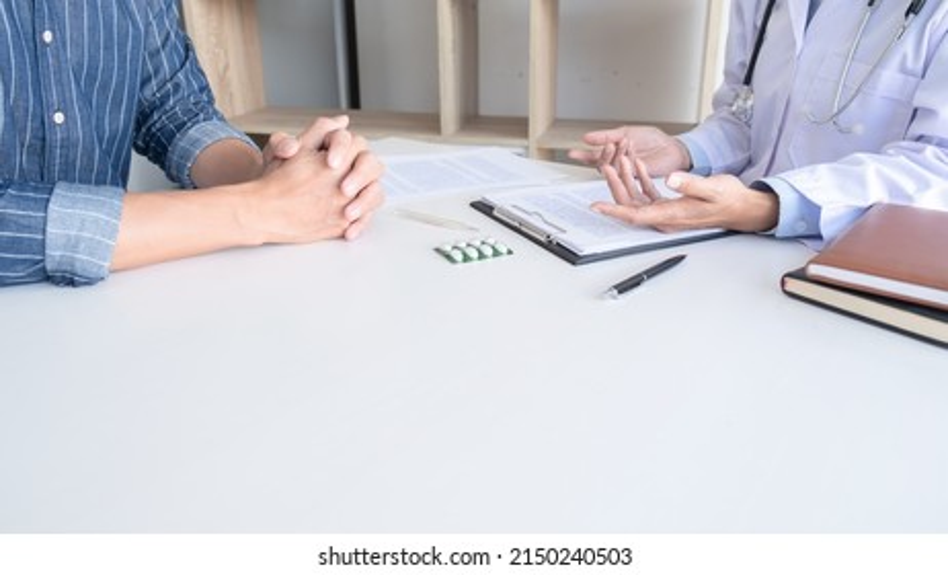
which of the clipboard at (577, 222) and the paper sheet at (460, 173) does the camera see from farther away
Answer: Between the clipboard at (577, 222) and the paper sheet at (460, 173), the one lying at greater depth is the paper sheet.
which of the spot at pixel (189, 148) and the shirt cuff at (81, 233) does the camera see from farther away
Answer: Between the spot at pixel (189, 148) and the shirt cuff at (81, 233), the one lying at greater depth is the spot at pixel (189, 148).
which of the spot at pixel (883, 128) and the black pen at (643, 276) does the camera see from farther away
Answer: Between the spot at pixel (883, 128) and the black pen at (643, 276), the one lying at greater depth is the spot at pixel (883, 128).
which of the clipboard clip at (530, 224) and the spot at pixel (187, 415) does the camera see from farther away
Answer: Between the clipboard clip at (530, 224) and the spot at pixel (187, 415), the one lying at greater depth is the clipboard clip at (530, 224).
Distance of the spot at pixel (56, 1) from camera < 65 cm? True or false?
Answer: false
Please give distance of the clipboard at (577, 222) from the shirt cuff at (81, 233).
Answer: The straight-line distance between the clipboard at (577, 222) and the shirt cuff at (81, 233) is 581 mm.
